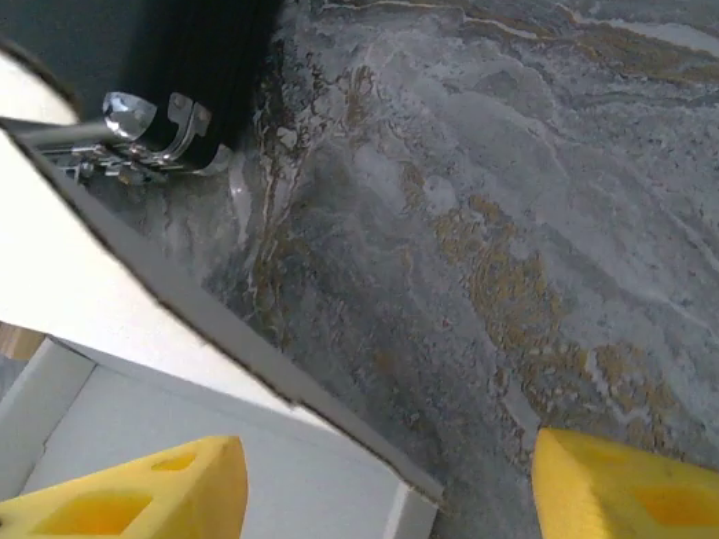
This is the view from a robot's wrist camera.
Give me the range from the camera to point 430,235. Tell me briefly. Maybe 20.0 centimetres.
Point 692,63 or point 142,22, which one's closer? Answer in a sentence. Point 692,63 is nearer.
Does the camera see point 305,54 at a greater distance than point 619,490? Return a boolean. True
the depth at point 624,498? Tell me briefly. 6.7 centimetres.
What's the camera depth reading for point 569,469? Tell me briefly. Somewhere near 7.6 centimetres.
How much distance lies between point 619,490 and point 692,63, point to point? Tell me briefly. Straight line: 14.9 centimetres.
